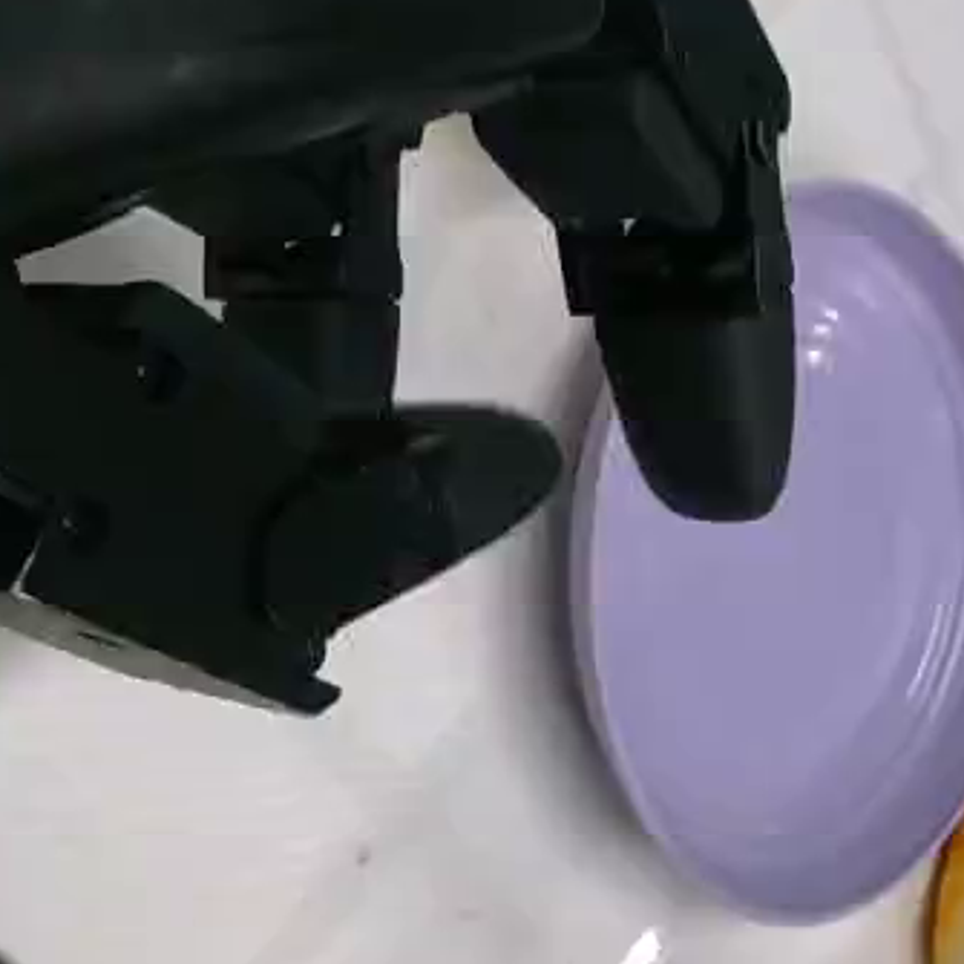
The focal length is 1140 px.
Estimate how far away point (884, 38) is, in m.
0.385
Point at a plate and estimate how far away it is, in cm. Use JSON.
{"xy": [838, 620], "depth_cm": 34.3}
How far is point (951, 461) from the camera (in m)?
0.382
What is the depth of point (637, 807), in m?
0.250
